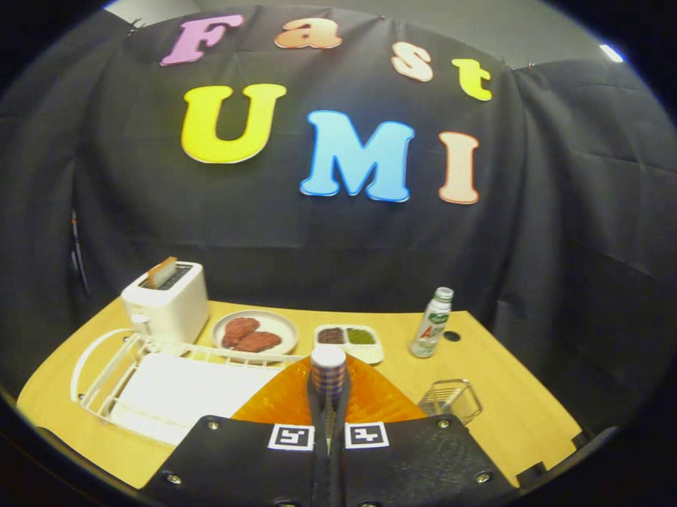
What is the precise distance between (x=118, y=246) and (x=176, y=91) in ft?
2.128

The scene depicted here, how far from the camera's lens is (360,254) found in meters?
0.870

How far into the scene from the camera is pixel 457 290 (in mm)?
993

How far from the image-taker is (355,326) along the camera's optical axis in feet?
2.244

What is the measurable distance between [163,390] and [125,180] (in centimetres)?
75.0

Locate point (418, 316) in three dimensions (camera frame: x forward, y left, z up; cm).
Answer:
(82.3, -27.3, -24.3)

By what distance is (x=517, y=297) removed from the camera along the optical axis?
35.09 inches

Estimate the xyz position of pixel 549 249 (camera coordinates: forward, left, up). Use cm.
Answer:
(77.0, -83.8, 2.2)

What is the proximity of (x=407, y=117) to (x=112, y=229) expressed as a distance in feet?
3.718

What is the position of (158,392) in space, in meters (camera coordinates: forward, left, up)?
(0.322, 0.335, -0.299)

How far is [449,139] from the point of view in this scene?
0.816 m

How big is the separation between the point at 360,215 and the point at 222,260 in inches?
18.81

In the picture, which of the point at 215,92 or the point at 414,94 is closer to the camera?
the point at 215,92

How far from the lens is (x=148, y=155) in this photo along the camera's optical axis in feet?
2.014

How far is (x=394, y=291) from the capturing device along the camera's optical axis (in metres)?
0.938

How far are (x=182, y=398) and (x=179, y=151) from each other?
77.5 centimetres

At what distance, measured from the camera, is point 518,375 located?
46.3 centimetres

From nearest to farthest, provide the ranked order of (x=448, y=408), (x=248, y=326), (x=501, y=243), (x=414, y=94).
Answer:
(x=448, y=408) < (x=248, y=326) < (x=414, y=94) < (x=501, y=243)

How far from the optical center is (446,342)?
0.652 meters

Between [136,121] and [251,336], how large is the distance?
889mm

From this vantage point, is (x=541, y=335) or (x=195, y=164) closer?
(x=195, y=164)

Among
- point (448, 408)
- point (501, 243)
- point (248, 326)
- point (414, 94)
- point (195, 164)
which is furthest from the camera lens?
point (501, 243)
